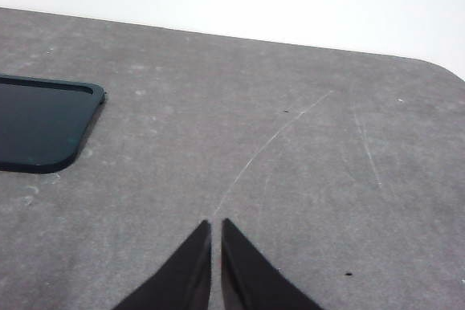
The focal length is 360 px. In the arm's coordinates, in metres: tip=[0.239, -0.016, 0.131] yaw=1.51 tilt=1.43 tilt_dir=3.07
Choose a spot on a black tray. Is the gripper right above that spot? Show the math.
Black tray: pixel (19, 124)
Where the gripper would land: below the image
Error right in the image ≈ -0.184 m
Error up in the image ≈ 0.225 m
Image right, in the arm's axes = (cos(yaw), sin(yaw)) = (cos(1.51), sin(1.51)) = (0.061, 0.998)
Image up, in the arm's axes = (-sin(yaw), cos(yaw)) = (-0.998, 0.061)
Move = error right × image right + error up × image up = -0.184 × (0.061, 0.998) + 0.225 × (-0.998, 0.061) = (-0.236, -0.170) m
New position = tip + move = (0.239, -0.016) + (-0.236, -0.170) = (0.003, -0.186) m
Length of the move = √((-0.236)² + (-0.170)²) = 0.291 m
Lined up (within 0.02 m)? 0.291 ≥ 0.02, so no
